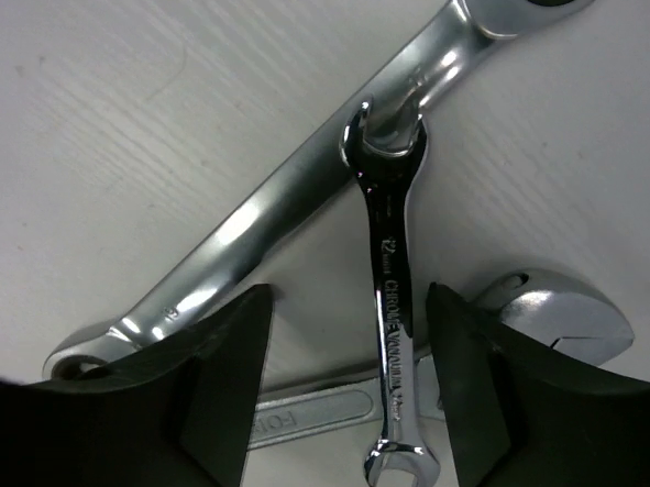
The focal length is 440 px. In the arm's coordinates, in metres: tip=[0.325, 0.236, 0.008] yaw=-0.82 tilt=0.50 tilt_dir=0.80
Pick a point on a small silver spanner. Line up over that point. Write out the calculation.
Small silver spanner: at (390, 291)
Where the gripper would land: (348, 289)
Error right in the image ≈ 0.013 m
Error up in the image ≈ 0.005 m
Image right, in the arm's axes = (cos(yaw), sin(yaw)) = (cos(-0.82), sin(-0.82)) = (0.682, -0.731)
Image up, in the arm's axes = (-sin(yaw), cos(yaw)) = (0.731, 0.682)
Move = error right · image right + error up · image up = 0.013 · (0.682, -0.731) + 0.005 · (0.731, 0.682) = (0.013, -0.006) m
New position = tip + move = (0.325, 0.236) + (0.013, -0.006) = (0.338, 0.230) m
Length of the move = √(0.013² + (-0.006)²) = 0.014 m
Lined up before moving (within 0.02 m)? 0.014 < 0.02, so yes
